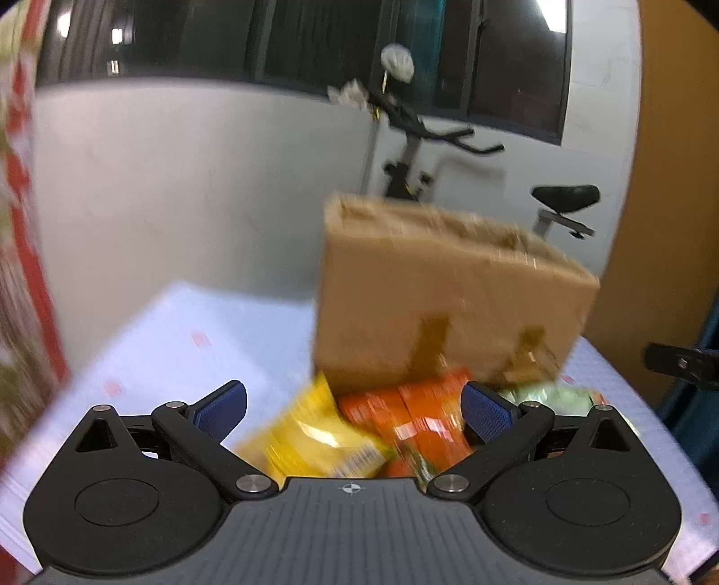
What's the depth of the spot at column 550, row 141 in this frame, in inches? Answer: It's roughly 41.5 in from the lens.
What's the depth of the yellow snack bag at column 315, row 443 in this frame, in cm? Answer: Around 22.9 cm.
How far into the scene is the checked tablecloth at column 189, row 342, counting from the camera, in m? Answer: 0.459 m or so.
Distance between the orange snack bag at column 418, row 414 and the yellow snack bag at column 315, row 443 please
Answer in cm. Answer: Looks like 9.4 cm.
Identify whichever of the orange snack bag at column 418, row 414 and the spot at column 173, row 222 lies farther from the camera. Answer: The spot at column 173, row 222 is more distant.
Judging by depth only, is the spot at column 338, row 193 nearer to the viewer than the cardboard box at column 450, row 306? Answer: no
